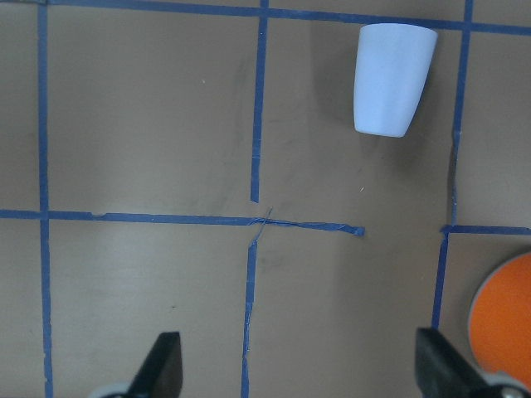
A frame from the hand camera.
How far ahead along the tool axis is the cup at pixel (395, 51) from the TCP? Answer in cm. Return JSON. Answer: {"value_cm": 23.5}
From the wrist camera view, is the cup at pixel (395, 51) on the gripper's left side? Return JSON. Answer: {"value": false}
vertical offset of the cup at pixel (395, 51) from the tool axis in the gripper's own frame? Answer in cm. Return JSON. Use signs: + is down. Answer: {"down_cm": -17.9}
